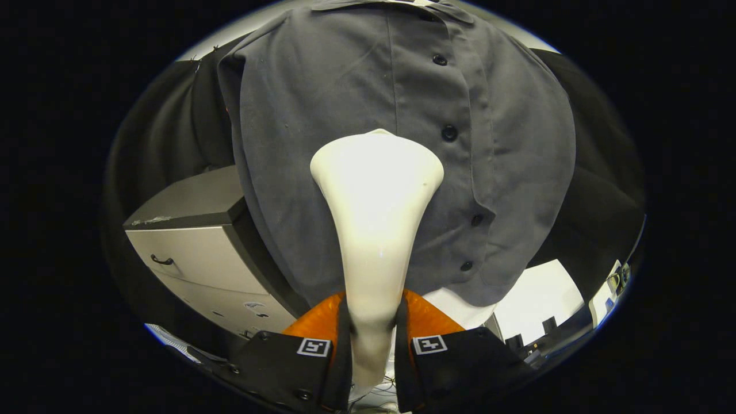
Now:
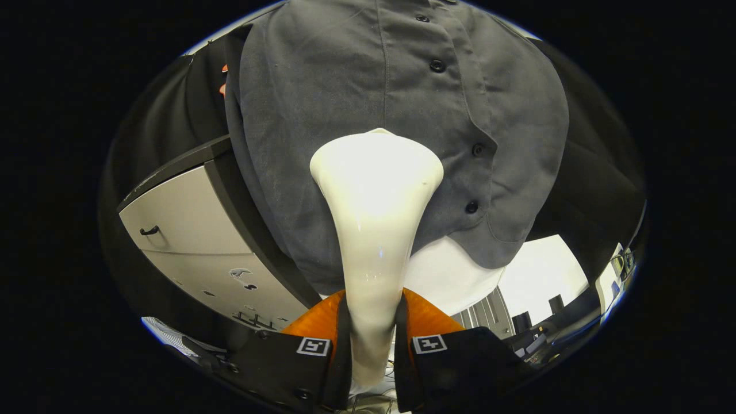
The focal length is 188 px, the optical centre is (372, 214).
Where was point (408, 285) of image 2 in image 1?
hidden
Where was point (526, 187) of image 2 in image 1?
[520, 241]
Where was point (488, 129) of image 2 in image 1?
[489, 198]
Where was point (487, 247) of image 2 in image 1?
[479, 292]
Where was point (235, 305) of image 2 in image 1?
[243, 325]
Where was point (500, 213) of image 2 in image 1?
[492, 266]
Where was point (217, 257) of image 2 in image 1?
[233, 292]
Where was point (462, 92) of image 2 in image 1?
[469, 164]
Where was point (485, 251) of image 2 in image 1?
[478, 295]
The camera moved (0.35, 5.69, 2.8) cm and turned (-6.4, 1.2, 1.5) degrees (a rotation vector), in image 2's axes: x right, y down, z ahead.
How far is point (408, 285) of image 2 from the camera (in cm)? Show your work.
Match in image 1: hidden, so can't triangulate
Estimated depth ~ 26.0 cm
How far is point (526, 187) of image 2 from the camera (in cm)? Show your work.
Match in image 1: (520, 241)
Lens distortion: too large to triangulate
Estimated depth ~ 18.7 cm
